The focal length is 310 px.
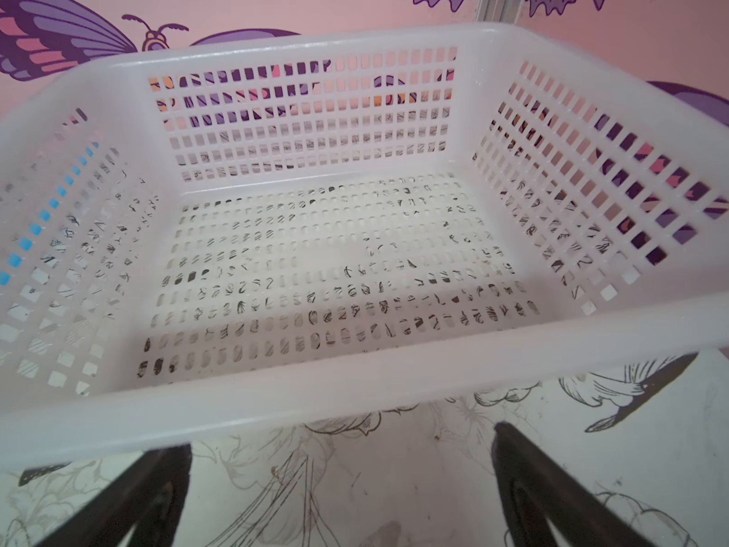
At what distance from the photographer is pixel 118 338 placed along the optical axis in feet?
0.579

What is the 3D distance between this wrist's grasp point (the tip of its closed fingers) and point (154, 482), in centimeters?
5.1

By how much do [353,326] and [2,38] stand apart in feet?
1.460

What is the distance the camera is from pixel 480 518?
0.490ft

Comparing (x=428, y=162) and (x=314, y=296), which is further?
(x=428, y=162)

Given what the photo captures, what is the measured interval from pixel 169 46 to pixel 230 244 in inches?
9.81

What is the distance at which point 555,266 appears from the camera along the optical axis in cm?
21.9

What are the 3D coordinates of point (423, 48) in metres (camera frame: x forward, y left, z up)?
(0.248, -0.046, 0.168)

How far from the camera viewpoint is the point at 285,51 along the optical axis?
0.738 feet

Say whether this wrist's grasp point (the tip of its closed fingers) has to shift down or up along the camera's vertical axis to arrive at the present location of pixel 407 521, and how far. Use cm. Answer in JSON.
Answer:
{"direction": "down", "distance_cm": 5.9}

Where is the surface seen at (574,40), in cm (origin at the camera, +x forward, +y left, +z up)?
(30.7, -19.9, 20.7)

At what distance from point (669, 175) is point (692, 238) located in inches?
1.23

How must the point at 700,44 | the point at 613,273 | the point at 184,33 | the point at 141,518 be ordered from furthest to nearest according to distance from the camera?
the point at 184,33 > the point at 700,44 > the point at 613,273 > the point at 141,518

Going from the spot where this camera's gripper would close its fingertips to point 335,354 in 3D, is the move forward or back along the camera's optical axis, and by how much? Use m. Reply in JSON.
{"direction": "forward", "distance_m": 0.093}

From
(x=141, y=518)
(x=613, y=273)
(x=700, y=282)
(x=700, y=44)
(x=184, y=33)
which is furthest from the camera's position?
(x=184, y=33)

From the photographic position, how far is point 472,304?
215 mm

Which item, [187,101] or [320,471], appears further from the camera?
[187,101]

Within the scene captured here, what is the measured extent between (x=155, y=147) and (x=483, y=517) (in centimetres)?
31.2

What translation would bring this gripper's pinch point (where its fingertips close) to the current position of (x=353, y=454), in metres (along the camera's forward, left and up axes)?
(0.067, -0.001, -0.039)

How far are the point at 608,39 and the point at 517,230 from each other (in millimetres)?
182

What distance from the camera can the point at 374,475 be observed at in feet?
0.516

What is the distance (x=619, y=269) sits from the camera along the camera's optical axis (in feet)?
0.603

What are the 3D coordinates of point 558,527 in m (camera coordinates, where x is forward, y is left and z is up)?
(0.072, -0.042, -0.052)

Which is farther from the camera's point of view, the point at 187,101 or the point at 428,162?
the point at 428,162

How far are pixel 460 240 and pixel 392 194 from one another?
7.6 centimetres

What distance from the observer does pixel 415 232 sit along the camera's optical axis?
258 mm

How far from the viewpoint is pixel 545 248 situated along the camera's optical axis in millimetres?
226
